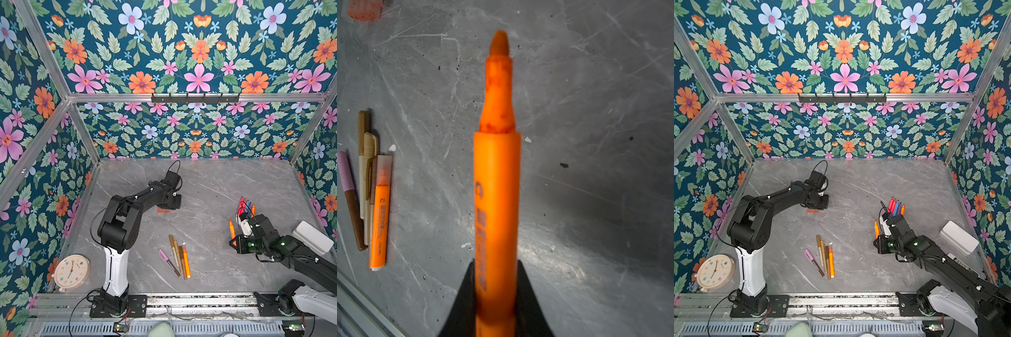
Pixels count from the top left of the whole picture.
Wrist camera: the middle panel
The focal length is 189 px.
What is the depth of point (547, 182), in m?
0.154
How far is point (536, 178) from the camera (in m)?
0.158
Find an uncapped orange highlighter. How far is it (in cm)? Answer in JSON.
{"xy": [496, 175], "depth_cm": 5.6}
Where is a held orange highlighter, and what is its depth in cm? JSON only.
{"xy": [497, 204], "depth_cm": 5.7}
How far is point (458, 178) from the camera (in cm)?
19.3
